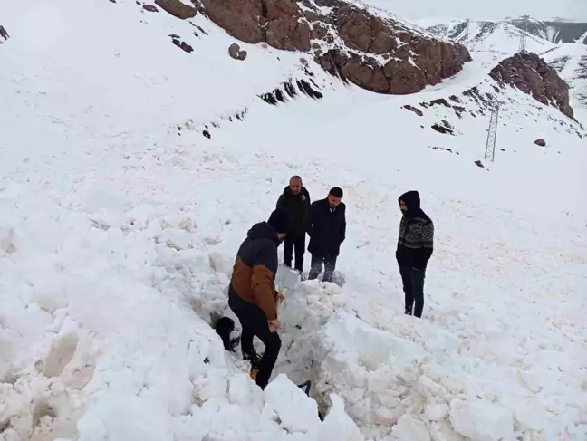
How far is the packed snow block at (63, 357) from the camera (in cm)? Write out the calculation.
Opposite edges: (70, 333), (50, 377)
Physical size ~ 37.4 cm
Size in pixels = sqrt((70 - 50)**2 + (377 - 333)**2) = 48 px
Focal length ~ 470 px
Distance from the camera = focal length * physical size / size in pixels = 470 * 37.4 / 48 = 366.2 cm
